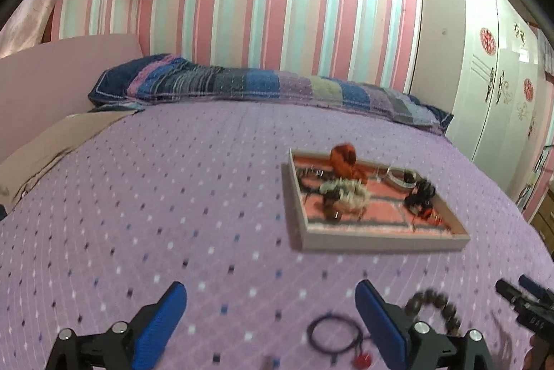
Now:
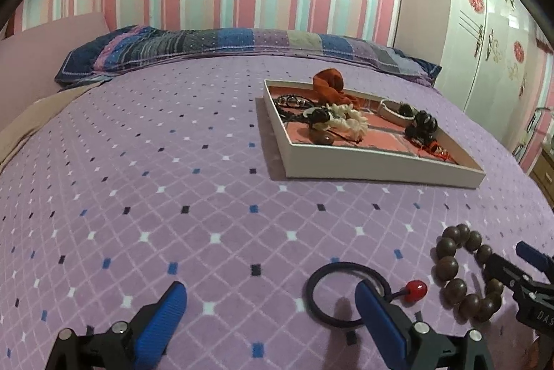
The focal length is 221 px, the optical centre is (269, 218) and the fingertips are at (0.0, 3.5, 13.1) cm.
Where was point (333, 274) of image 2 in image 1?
[327, 320]
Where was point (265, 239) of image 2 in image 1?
[285, 296]
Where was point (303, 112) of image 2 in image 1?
[319, 188]
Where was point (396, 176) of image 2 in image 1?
[387, 248]
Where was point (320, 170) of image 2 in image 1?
[327, 245]
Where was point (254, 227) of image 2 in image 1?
[278, 286]
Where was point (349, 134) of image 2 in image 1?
[354, 210]
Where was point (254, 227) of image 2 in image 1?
[279, 287]
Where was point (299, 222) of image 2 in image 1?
[309, 285]
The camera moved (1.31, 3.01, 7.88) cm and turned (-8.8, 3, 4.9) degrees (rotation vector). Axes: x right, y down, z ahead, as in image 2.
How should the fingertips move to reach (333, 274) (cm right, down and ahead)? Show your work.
In image 1: (327, 320)
Lens distortion: too large to triangulate
Depth by eye ~ 13.3 cm
Right of the camera ~ 4.1 cm
Down from the camera ~ 3.6 cm
From the fingertips = (right, down, depth) - fingertips = (4.1, 3.6, 13.3) - (0.0, 3.5, 13.1) = (4.1, 0.1, 0.2) cm
Between the fingers? maybe
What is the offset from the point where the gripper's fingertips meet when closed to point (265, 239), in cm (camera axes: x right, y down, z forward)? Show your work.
In image 1: (285, 296)
Lens distortion: too large to triangulate
Depth by eye ~ 14.9 cm
Right of the camera = (x - centre x) * depth / focal length = (265 - 269) * 14.9 / 221 = -0.3 cm
Down from the camera = (y - centre y) * depth / focal length = (239 - 218) * 14.9 / 221 = 1.4 cm
From the fingertips = (right, down, depth) - fingertips = (-0.3, 1.4, 14.9) - (0.0, 3.5, 13.1) = (-0.3, -2.1, 1.8) cm
Between the fingers? no
